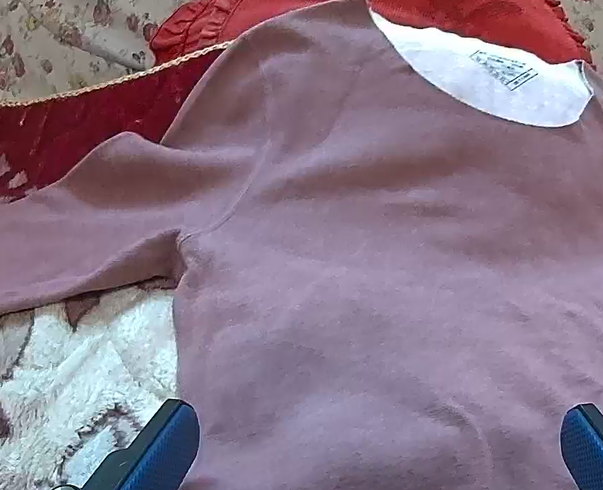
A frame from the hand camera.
Kindly provide the distance between the spot at pixel (232, 18) and the spot at pixel (84, 434). [inches] Digits only. -> 12.0
I need to know which is nearer the camera, the spot at pixel (349, 421) or the spot at pixel (232, 18). -> spot at pixel (349, 421)
How far does the camera sit from the spot at pixel (568, 230)? [inches] Digits only. -> 9.9
